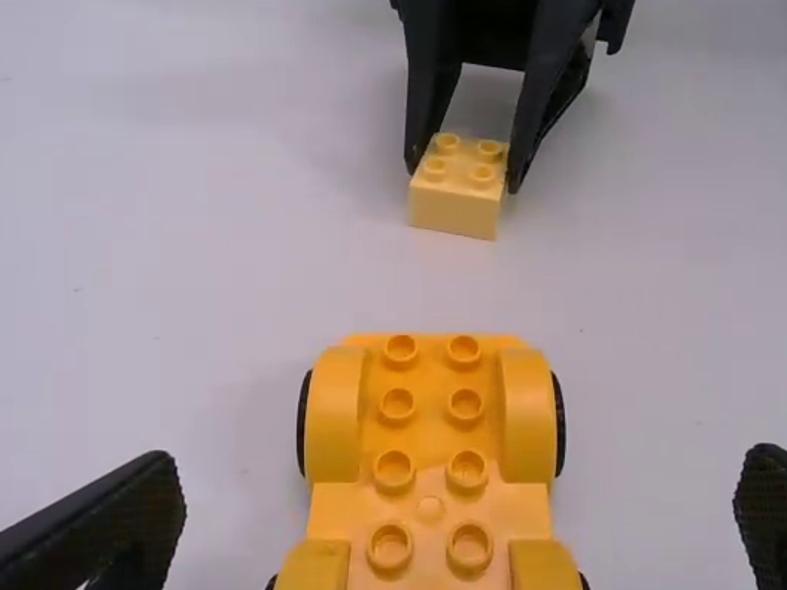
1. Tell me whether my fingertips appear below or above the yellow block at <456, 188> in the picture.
The fingertips appear below the yellow block at <456, 188> in the picture.
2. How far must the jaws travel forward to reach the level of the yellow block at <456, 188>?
Something like 123 mm.
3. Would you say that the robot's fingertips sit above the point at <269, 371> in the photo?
Nope.
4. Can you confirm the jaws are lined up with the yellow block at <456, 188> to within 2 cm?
yep
